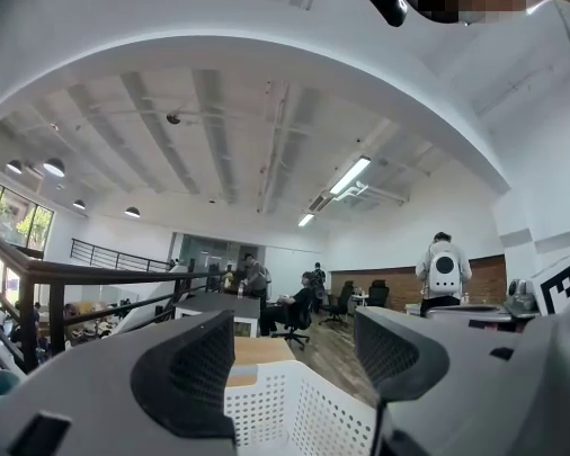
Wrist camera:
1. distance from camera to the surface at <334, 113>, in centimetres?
226.4 centimetres
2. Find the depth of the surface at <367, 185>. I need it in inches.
112.4 inches
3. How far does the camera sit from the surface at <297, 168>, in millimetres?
3825 millimetres
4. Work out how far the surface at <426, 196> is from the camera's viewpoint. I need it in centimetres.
268.0 centimetres
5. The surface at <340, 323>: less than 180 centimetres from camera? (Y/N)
N
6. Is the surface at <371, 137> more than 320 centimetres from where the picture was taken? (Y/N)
N
